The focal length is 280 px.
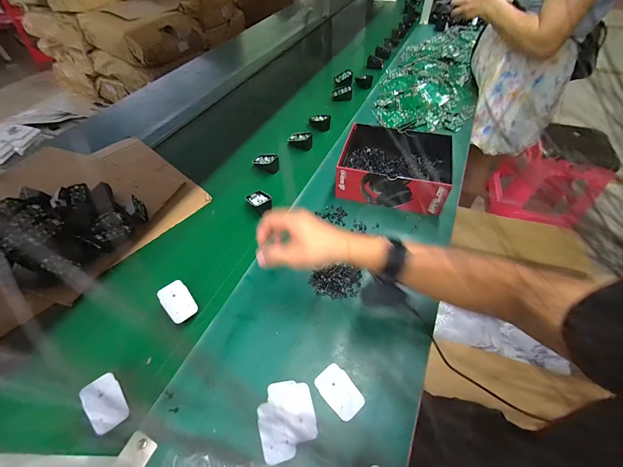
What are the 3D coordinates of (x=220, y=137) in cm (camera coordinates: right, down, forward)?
(-35.9, -37.8, 110.6)

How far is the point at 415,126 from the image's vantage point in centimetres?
82.8

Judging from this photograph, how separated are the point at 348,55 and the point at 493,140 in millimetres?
751

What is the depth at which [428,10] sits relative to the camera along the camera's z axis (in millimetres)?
1576

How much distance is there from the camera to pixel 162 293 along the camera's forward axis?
18.89 inches

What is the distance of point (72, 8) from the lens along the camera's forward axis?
5.401 ft

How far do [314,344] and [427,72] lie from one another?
3.303ft

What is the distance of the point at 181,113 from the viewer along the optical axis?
96.6 cm

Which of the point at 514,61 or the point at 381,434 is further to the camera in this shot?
the point at 514,61

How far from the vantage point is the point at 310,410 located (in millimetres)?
389

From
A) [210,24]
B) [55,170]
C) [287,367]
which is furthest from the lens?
[210,24]

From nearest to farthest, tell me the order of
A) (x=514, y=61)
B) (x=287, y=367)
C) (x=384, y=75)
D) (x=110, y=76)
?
(x=287, y=367)
(x=514, y=61)
(x=384, y=75)
(x=110, y=76)

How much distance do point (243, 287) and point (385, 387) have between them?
28.4cm

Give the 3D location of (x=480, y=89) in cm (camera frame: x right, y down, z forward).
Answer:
(60.5, -51.4, 100.4)

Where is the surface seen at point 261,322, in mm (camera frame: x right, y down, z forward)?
(-85, 150, 476)

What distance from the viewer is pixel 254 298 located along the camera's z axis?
499 millimetres

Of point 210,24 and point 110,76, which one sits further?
point 210,24

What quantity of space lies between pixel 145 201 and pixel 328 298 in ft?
1.636

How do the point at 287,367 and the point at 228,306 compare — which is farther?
the point at 228,306

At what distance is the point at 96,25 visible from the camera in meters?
1.707

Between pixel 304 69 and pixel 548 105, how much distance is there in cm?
134.6

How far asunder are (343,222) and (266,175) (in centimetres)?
26.0

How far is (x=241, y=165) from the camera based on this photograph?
0.743 m
